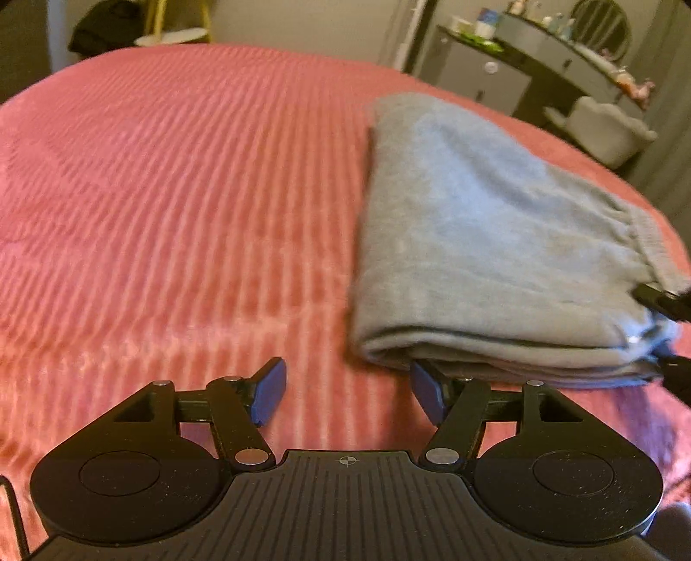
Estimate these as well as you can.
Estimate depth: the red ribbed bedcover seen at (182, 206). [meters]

approximately 0.208m

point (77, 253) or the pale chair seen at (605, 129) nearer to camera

point (77, 253)

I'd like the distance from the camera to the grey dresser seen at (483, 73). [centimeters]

approximately 108.5cm

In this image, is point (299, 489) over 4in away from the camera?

no

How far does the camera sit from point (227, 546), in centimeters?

approximately 3.7cm

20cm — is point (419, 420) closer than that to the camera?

yes

